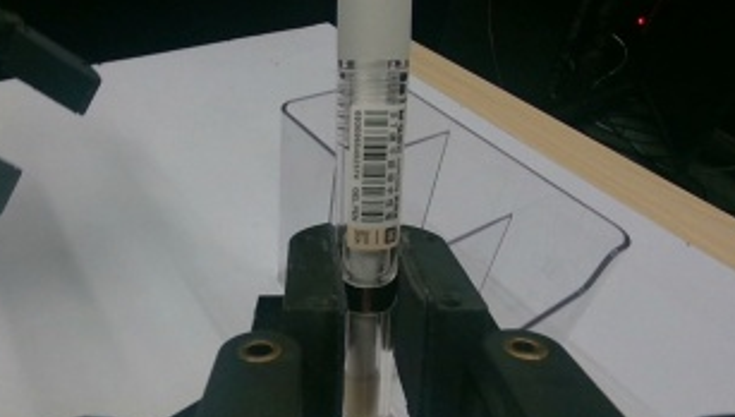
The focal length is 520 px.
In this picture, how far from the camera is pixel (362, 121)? About 75 millimeters
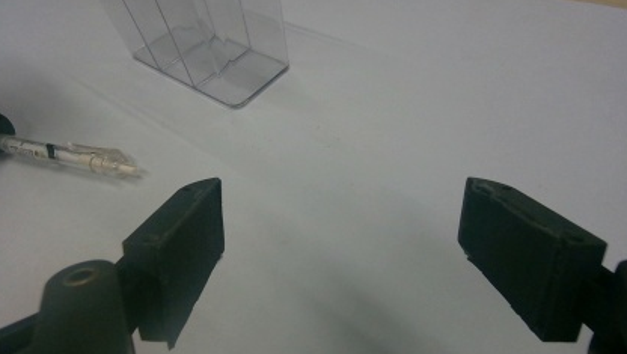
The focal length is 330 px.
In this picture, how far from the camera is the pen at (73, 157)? About 197 millimeters
